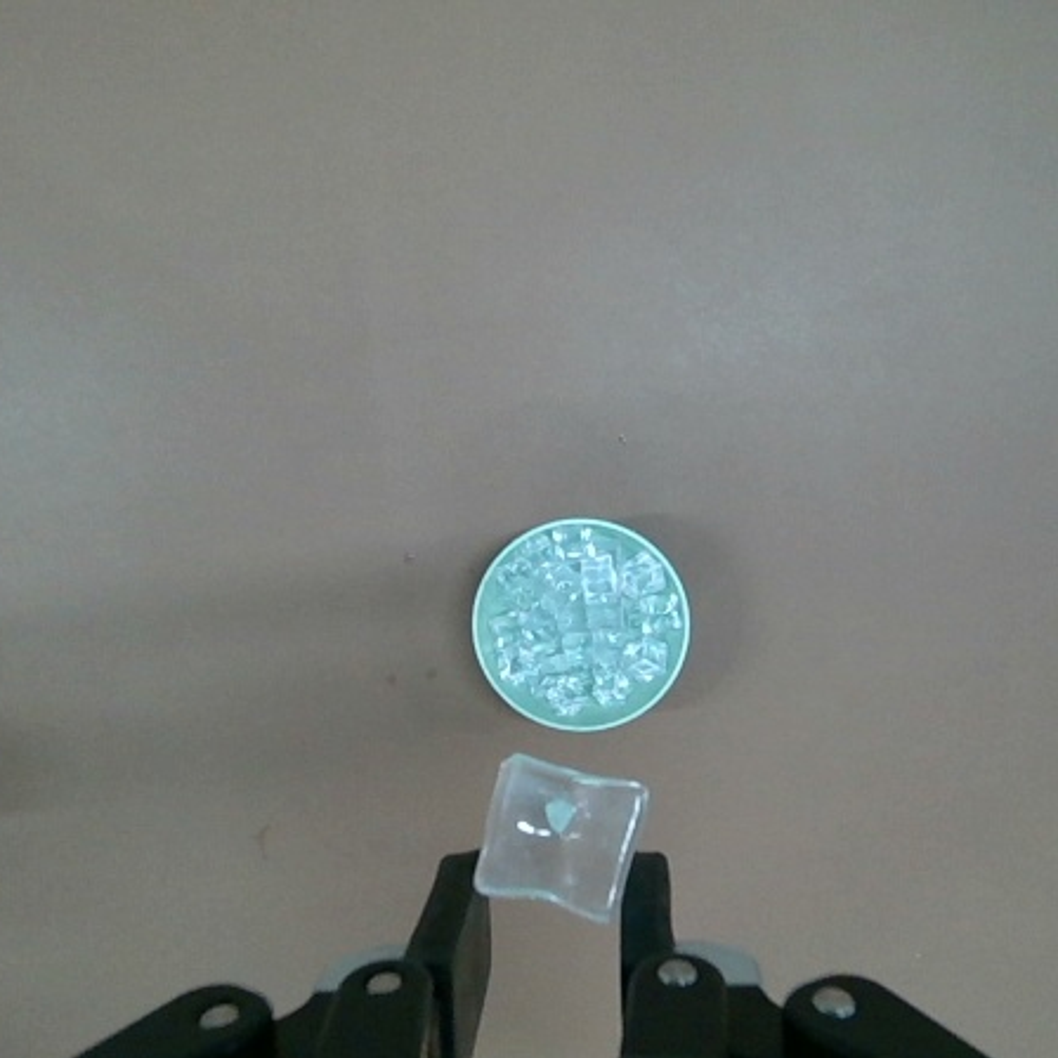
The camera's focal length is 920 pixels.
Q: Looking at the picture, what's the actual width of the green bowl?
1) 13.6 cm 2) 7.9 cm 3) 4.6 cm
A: 1)
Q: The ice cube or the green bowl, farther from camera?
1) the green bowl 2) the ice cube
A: 1)
